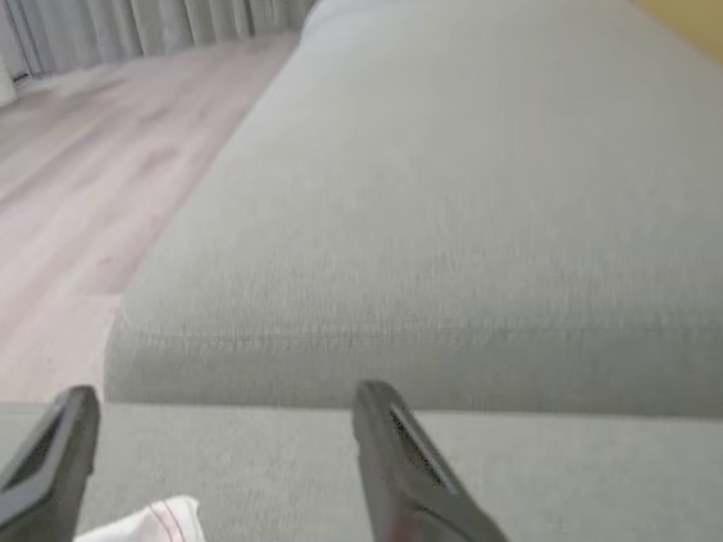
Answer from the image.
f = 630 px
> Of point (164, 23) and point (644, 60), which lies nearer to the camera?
point (644, 60)
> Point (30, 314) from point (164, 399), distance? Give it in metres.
0.890
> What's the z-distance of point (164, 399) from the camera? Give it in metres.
0.430
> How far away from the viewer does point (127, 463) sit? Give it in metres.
0.264
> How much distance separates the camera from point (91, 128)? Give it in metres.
2.365
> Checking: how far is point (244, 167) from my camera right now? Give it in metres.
0.631
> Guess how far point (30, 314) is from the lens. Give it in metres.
1.157
